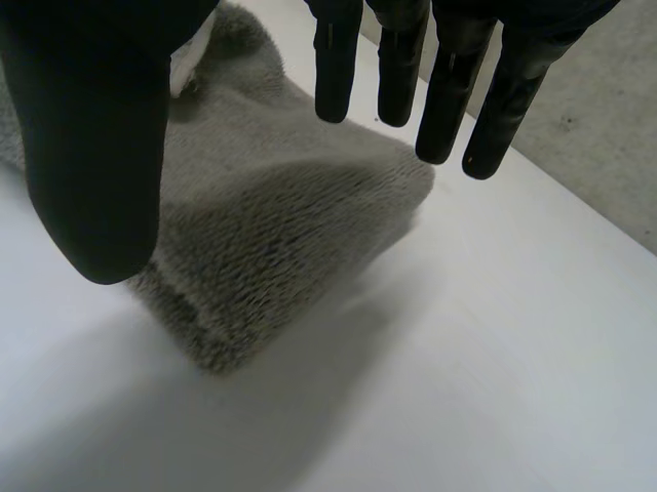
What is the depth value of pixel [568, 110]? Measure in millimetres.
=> Its depth is about 598 mm.
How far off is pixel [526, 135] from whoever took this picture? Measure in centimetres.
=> The camera is 64.0 cm from pixel [526, 135].
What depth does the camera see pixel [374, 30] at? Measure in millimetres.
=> 745 mm.
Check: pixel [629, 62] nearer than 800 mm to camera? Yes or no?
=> yes
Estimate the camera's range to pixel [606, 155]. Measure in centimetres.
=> Roughly 58.5 cm.
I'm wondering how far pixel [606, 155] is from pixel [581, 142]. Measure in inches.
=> Straight line: 1.5 in.
